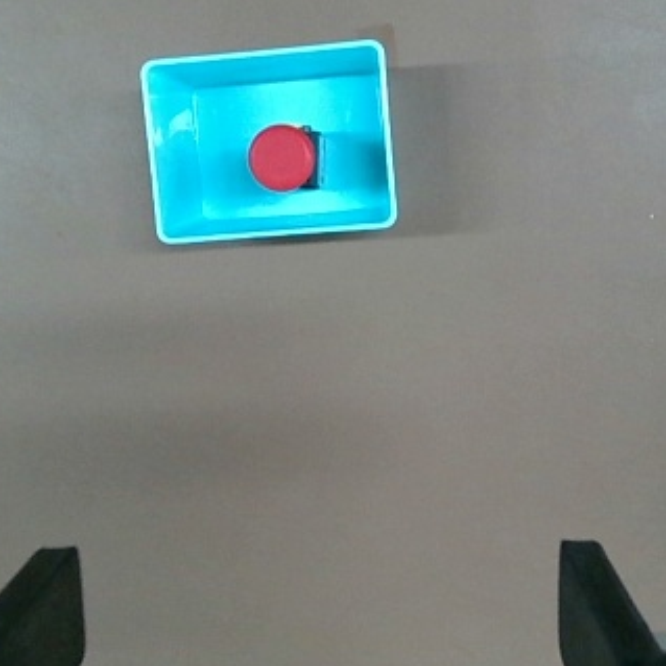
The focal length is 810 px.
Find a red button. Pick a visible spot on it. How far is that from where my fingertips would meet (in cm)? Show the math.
Where the fingertips would meet: at (325, 563), depth ≈ 16.4 cm
Red button: at (282, 155), depth ≈ 46.4 cm
Ahead = object depth - fingertip depth = 46.4 - 16.4 = 30.0 cm
Right of the fingertips ≈ -4.3 cm
Down from the fingertips ≈ -12.1 cm
Straight-line distance = √(ahead² + right² + down²) = √(30.0² + (-4.3)² + (-12.1)²) = 32.6 cm
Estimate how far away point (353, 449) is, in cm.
56.1
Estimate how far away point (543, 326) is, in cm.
54.3
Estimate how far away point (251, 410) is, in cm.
56.3
